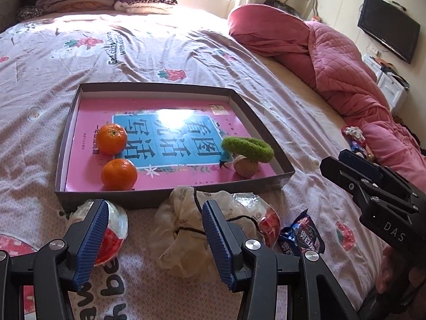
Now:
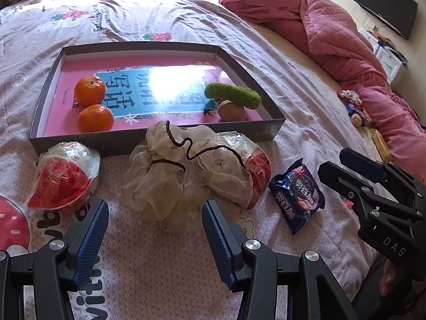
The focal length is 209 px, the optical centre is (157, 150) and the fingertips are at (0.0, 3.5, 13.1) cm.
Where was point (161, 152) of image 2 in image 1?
[189, 221]
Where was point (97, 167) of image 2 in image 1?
[126, 226]
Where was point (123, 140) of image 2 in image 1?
[147, 198]
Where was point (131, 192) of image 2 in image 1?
[158, 252]
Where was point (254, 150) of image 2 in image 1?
[267, 211]
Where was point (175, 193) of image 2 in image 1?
[201, 258]
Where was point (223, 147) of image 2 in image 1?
[244, 217]
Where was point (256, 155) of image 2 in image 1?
[269, 216]
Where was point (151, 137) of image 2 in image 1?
[177, 200]
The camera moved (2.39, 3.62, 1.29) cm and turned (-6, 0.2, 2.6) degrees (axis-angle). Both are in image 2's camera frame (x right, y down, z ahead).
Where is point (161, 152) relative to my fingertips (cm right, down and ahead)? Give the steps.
In image 1: (189, 221)
Lens distortion: too large to triangulate
Depth ~ 14.6 cm
Right of the camera = (x - centre x) * depth / focal length = (161 - 157) * 14.6 / 209 = 0.3 cm
Down from the camera = (y - centre y) * depth / focal length = (152 - 150) * 14.6 / 209 = 0.1 cm
Offset = (right, down, depth) - fingertips = (0.3, 0.1, 14.6) - (0.0, 3.5, 13.1) = (0.3, -3.4, 1.5) cm
Would the fingertips close on that exact spot? no
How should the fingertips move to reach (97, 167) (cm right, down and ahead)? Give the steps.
In image 1: (126, 226)
Lens distortion: too large to triangulate
Depth ~ 16.7 cm
Right of the camera = (x - centre x) * depth / focal length = (97 - 157) * 16.7 / 209 = -4.8 cm
Down from the camera = (y - centre y) * depth / focal length = (167 - 150) * 16.7 / 209 = 1.4 cm
Offset = (right, down, depth) - fingertips = (-4.8, 1.4, 16.7) - (0.0, 3.5, 13.1) = (-4.8, -2.1, 3.6) cm
Would the fingertips close on that exact spot? no
